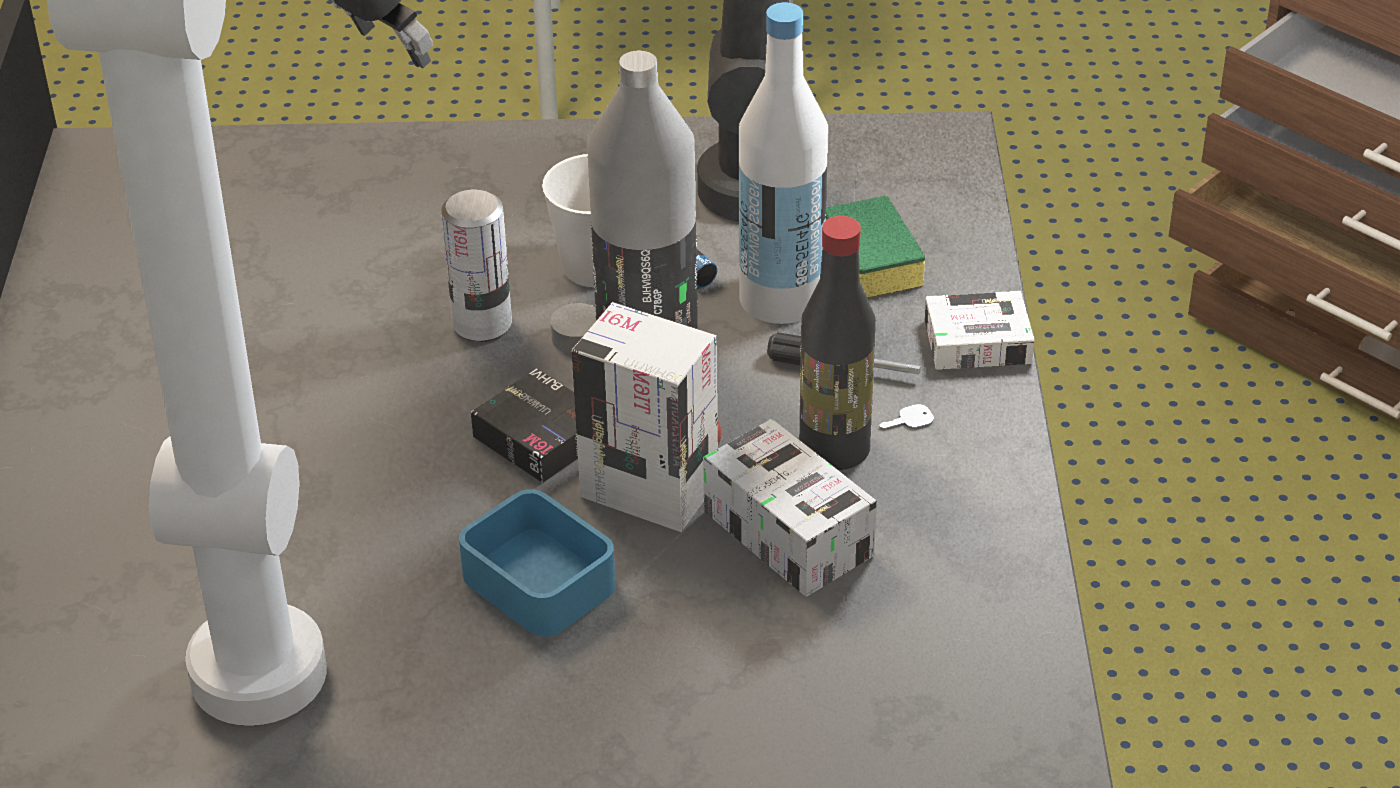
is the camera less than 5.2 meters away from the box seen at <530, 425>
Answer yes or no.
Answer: Yes.
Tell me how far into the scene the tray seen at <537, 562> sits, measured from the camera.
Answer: Around 2.0 meters.
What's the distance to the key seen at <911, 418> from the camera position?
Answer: Around 2.1 meters.
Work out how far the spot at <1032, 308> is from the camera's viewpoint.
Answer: Around 3.7 meters.
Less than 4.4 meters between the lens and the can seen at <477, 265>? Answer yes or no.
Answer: Yes.
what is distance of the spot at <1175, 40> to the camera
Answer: Around 4.3 meters.
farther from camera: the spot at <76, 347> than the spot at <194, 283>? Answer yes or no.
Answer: Yes.
